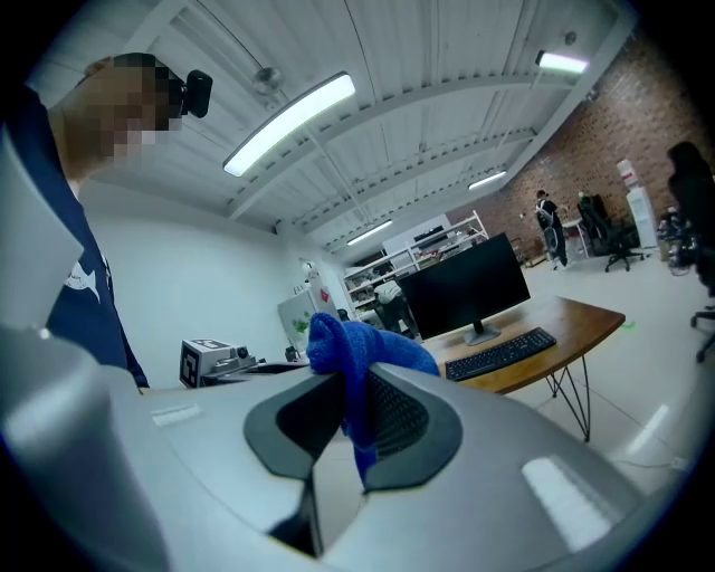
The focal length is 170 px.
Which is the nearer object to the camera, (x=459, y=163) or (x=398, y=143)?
(x=398, y=143)

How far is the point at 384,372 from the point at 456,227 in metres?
4.86

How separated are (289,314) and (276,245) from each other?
128.0cm

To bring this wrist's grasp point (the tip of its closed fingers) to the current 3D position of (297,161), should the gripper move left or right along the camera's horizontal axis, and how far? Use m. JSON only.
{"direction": "left", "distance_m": 0.646}

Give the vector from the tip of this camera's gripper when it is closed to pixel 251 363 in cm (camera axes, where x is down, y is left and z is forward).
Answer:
(7.6, 15.9, 11.2)

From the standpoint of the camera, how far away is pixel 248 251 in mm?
2006

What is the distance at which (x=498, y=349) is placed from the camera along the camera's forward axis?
547 mm

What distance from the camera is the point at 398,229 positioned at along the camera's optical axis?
14.848ft

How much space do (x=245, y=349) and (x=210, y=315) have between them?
1.62 metres

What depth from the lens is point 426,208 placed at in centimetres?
422.7

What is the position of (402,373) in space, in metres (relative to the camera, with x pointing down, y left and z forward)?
(0.052, -0.024, 0.084)

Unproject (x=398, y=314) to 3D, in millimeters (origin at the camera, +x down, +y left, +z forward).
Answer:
(471, -532, 2238)

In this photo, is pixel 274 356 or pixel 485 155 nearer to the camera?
pixel 274 356

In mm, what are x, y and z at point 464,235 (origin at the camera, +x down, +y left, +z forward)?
(-1180, -2758, 3939)

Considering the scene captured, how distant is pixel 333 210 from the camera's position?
3.09 metres

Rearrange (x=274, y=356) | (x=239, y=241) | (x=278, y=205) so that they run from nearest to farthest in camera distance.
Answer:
(x=274, y=356), (x=239, y=241), (x=278, y=205)

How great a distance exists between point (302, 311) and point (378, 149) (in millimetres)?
2412

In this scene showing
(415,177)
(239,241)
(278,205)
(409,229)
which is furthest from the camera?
(409,229)

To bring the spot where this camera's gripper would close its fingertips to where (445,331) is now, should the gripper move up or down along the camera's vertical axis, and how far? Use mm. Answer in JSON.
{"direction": "down", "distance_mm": 221}

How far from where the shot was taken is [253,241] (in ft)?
7.01

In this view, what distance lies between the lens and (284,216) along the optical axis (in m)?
2.69

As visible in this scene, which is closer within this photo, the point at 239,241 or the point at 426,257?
the point at 239,241

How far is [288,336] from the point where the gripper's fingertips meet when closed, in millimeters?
2191

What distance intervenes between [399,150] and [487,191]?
13.251 feet

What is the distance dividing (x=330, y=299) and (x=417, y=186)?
123.47 inches

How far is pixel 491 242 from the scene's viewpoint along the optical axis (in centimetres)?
71.4

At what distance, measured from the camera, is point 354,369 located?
0.311ft
